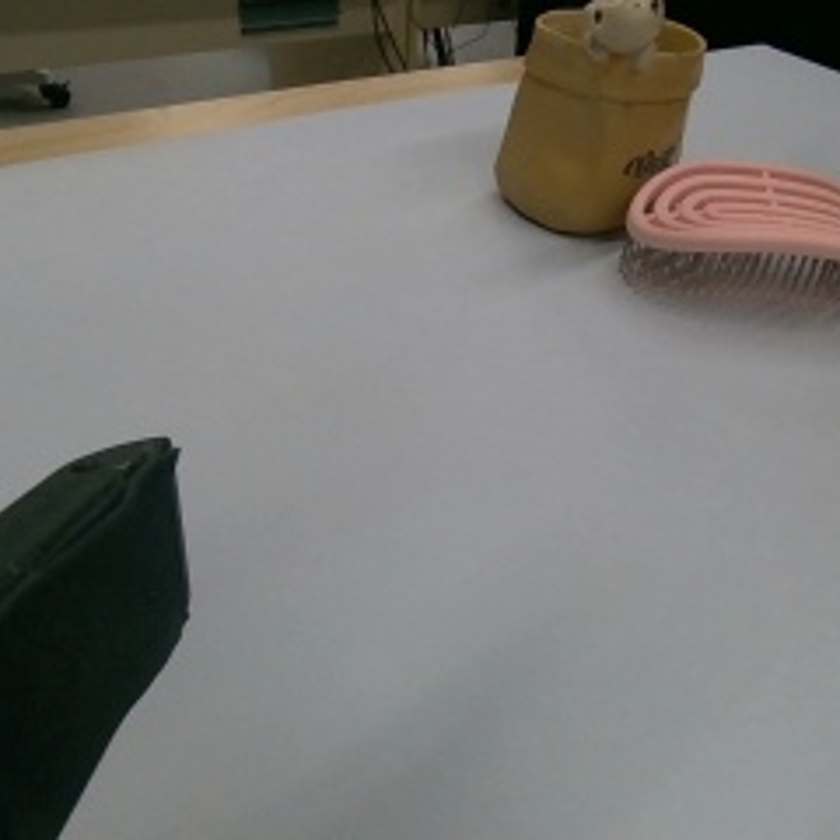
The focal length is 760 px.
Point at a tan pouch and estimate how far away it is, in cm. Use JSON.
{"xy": [596, 131], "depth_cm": 31.0}
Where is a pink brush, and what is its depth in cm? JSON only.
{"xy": [754, 229], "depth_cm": 29.3}
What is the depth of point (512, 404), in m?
0.250
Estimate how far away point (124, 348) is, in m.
0.250
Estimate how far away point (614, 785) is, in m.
0.158
